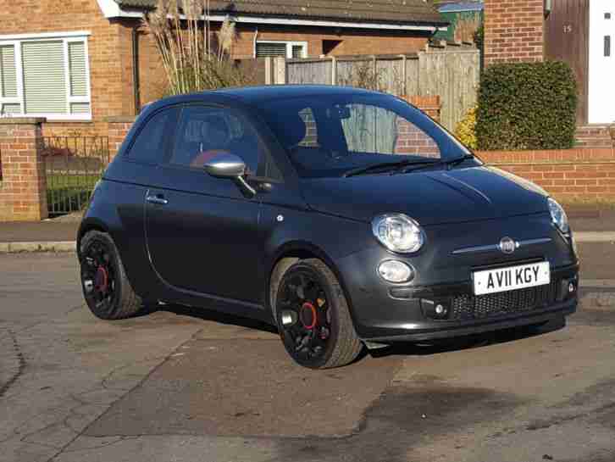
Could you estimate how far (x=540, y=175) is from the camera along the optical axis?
586 inches

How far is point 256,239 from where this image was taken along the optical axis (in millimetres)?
7645

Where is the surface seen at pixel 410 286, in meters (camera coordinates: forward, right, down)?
(6.86, 0.57, 0.31)

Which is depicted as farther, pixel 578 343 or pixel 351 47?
pixel 351 47

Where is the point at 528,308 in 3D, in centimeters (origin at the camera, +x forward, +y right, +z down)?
(718, 129, 45)

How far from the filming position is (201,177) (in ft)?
26.8

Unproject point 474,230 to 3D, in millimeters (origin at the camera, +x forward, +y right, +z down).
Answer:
(7012, 952, -5)

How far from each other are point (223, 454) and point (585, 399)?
6.51 ft

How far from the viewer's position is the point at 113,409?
6691 millimetres

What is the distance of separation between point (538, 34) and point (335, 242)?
11520mm

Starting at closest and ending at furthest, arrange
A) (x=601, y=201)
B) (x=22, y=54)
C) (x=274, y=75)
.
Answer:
(x=601, y=201)
(x=274, y=75)
(x=22, y=54)

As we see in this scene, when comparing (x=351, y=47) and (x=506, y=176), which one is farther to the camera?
(x=351, y=47)

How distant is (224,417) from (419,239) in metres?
1.49

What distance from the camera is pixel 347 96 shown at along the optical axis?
27.7 feet

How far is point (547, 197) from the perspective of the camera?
7.62 m

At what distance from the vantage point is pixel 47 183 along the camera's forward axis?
17234mm

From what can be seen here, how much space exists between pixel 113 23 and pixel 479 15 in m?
20.1

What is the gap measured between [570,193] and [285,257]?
26.4 feet

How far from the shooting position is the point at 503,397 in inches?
259

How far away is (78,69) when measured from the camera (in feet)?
81.9

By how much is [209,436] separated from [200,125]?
2987mm

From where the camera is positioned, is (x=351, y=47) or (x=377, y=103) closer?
(x=377, y=103)

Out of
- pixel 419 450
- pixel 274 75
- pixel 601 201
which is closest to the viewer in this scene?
pixel 419 450
